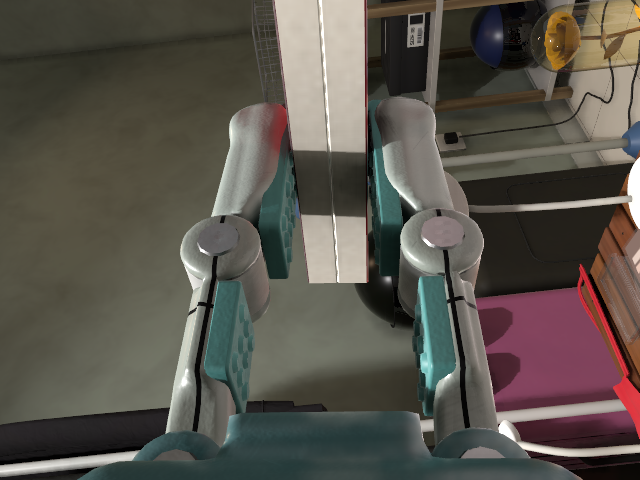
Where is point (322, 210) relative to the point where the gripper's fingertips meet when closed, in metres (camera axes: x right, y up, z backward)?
(-0.002, -0.008, -0.003)

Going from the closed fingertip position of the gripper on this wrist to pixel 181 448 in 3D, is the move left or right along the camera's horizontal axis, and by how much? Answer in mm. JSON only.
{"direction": "left", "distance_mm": 19}

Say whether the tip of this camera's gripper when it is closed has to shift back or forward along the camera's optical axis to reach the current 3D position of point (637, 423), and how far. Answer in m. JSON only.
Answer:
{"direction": "forward", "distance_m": 0.606}

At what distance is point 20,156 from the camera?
206.9 cm

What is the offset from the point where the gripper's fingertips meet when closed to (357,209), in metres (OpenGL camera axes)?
(0.005, -0.008, -0.003)

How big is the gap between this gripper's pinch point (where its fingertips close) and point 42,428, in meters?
0.93

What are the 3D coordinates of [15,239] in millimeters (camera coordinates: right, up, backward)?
(-907, 1, -1806)

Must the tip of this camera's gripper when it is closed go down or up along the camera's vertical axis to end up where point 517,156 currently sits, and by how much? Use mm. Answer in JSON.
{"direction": "up", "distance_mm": 193}

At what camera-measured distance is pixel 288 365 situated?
1.45m

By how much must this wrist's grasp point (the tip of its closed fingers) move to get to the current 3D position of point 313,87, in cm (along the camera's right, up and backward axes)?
(-0.4, 1.1, 1.9)

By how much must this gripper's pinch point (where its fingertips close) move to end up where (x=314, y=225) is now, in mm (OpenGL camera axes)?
(-4, -11, -7)

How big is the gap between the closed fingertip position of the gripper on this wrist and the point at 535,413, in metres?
0.86

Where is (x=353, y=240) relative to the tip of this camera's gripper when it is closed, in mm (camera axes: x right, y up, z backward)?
(5, -14, -10)

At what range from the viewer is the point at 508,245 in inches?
51.64

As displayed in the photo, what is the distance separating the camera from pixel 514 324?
1.17 m

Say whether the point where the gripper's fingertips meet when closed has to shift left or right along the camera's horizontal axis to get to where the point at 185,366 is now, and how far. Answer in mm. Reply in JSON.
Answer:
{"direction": "left", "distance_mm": 21}

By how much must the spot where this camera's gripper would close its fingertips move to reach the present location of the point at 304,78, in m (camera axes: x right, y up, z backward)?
(-0.005, 0.012, 0.020)

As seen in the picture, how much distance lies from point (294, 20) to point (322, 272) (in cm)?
6.1
